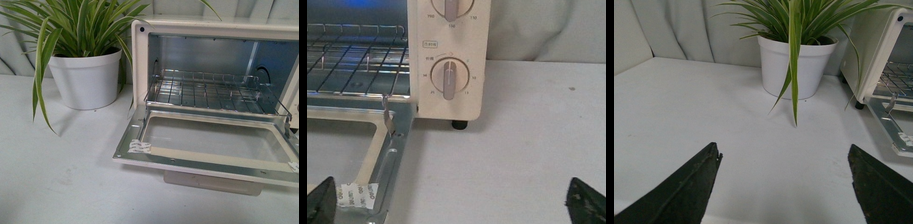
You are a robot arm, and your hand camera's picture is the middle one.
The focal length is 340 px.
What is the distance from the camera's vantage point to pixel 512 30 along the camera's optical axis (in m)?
0.525

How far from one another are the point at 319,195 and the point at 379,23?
1.422 feet

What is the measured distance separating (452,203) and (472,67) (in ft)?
0.406

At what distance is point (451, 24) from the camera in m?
0.295

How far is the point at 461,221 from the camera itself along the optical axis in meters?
0.278

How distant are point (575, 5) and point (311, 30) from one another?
387 mm

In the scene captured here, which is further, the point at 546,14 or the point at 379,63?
the point at 546,14

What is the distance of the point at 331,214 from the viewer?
9.0 cm

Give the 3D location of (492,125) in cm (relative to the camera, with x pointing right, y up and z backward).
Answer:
(4.0, -1.6, -39.6)

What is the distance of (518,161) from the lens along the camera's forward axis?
0.347m

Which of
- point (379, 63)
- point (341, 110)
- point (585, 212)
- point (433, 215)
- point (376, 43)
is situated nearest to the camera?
point (585, 212)

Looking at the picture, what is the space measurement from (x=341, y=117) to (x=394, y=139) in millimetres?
73

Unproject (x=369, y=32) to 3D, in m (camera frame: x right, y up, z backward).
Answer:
(-0.129, 0.118, -0.489)

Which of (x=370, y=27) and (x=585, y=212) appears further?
(x=370, y=27)

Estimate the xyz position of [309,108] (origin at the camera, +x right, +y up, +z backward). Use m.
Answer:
(-0.155, 0.004, -0.343)

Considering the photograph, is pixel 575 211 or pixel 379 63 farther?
pixel 379 63

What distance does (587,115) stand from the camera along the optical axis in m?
0.428

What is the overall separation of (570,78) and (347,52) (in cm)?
32.1

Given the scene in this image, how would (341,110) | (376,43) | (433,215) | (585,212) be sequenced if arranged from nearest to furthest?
(585,212), (433,215), (341,110), (376,43)

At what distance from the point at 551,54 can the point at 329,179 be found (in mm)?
505

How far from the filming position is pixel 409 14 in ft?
0.968

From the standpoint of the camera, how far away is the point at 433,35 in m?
0.301

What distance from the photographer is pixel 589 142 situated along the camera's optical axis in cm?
38.3
